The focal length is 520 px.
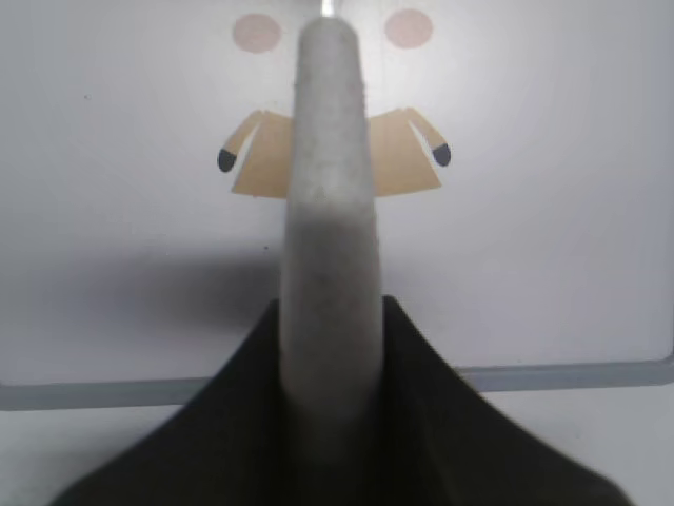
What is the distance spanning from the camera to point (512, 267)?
0.153m

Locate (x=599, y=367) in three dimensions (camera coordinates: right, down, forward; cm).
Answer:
(7.8, 4.0, 15.6)

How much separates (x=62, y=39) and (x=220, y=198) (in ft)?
0.204

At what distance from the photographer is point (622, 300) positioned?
0.503 feet

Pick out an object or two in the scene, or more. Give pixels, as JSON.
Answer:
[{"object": "handle", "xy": [330, 211]}]

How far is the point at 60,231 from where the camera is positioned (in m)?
0.154

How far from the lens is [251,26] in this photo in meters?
0.145

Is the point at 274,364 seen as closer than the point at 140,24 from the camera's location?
Yes

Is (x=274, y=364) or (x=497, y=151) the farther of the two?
(x=497, y=151)

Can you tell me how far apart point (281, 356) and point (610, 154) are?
0.364 feet

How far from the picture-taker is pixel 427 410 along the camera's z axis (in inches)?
2.94

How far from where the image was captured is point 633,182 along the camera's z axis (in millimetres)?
149

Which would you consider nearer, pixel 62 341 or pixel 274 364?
pixel 274 364

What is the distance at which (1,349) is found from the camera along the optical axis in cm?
15.9

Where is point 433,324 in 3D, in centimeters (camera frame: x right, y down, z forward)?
(2.8, 2.7, 15.5)

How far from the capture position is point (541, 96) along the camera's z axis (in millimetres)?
146

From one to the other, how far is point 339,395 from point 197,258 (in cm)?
7.8

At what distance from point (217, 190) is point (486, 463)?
111mm
